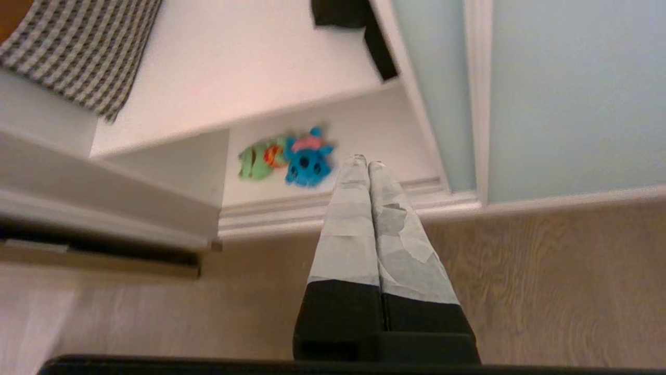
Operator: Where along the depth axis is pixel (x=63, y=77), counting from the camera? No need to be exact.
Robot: about 672 mm
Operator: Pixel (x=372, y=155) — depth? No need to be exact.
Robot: about 1014 mm
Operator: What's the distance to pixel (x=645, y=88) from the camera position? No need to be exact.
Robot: about 402 mm
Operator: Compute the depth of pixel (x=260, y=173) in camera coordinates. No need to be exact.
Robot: about 1085 mm
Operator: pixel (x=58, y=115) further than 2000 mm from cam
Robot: no
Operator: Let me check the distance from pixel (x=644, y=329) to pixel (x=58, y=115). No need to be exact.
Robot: about 1393 mm
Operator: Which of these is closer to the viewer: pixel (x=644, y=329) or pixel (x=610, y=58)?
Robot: pixel (x=610, y=58)
